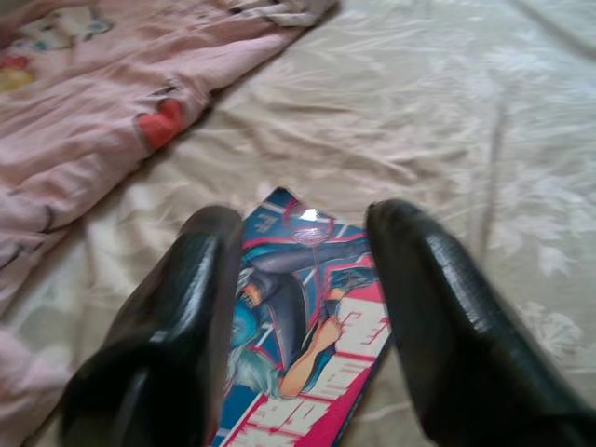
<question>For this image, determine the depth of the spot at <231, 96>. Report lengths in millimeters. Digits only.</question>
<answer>501</answer>
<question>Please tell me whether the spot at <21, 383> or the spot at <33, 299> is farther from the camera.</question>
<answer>spot at <33, 299></answer>
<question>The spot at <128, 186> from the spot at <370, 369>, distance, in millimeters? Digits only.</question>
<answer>293</answer>
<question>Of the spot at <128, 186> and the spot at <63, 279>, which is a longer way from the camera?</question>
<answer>spot at <128, 186></answer>
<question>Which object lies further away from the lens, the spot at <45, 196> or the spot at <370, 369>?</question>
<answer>spot at <45, 196></answer>
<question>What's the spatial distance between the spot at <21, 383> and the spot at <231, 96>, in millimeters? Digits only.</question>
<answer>390</answer>
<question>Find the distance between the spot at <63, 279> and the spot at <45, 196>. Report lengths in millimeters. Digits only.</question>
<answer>73</answer>
